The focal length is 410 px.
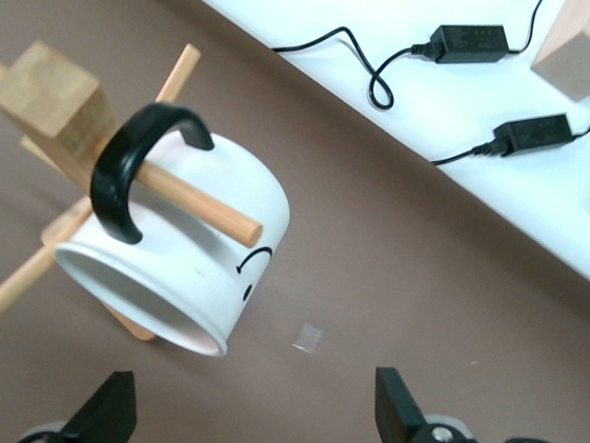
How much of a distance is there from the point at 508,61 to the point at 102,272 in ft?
2.20

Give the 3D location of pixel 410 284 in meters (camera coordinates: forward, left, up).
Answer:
(0.513, -0.144, -0.079)

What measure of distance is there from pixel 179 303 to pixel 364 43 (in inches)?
20.75

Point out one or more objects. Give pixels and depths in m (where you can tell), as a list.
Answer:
- cup [186,253]: 0.167 m
- small clear scrap [307,335]

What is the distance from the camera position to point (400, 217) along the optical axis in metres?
0.53

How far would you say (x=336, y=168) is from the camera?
521 millimetres

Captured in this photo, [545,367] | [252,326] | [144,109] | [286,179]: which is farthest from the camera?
[545,367]

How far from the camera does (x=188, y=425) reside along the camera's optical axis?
1.377 feet

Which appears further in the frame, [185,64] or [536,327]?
[536,327]

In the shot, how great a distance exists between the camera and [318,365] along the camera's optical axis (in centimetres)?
46.5

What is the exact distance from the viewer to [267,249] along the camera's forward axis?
205mm

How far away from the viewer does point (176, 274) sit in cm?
16.3

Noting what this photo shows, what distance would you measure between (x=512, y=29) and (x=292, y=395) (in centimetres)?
63.9

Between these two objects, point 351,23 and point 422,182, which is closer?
point 422,182

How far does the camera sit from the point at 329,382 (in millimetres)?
464

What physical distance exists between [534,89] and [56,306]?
72.3 cm

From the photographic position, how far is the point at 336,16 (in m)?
0.58

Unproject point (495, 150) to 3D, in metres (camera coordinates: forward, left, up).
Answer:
(0.586, -0.285, 0.100)
